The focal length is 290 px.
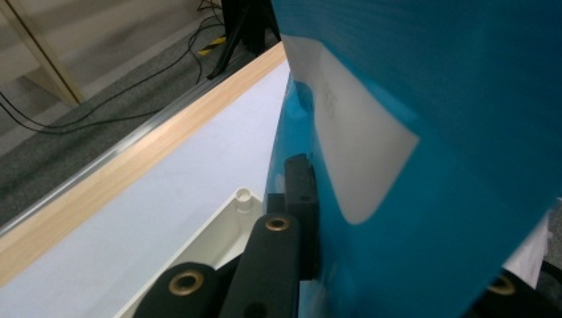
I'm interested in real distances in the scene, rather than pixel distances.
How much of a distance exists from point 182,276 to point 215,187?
36.6 centimetres

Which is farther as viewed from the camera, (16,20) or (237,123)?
(16,20)

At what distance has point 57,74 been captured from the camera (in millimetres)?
1254

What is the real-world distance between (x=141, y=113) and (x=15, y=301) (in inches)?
46.51

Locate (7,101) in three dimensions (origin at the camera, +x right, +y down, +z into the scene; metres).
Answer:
(-1.179, -0.250, 1.230)

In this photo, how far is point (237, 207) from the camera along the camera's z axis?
33.2cm

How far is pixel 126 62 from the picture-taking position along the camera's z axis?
1.581 m

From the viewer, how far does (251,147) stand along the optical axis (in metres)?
0.464

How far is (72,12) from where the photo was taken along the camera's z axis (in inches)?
46.72

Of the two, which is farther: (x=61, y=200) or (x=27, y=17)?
(x=27, y=17)

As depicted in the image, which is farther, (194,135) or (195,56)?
(195,56)

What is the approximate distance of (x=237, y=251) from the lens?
364 millimetres

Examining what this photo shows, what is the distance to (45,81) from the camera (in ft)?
4.298

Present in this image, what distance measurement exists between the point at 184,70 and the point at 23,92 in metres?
0.759

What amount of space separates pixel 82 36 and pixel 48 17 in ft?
0.489

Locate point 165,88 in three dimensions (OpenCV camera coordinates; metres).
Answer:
(-0.603, -0.370, 1.488)

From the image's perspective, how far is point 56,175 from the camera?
114.6cm
